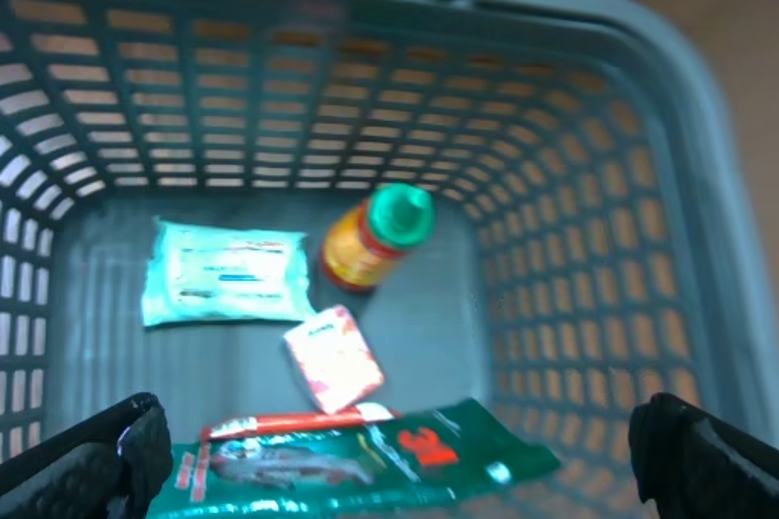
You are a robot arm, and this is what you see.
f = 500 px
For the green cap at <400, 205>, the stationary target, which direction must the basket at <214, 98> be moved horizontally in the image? right
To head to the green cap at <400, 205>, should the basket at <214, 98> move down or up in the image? down
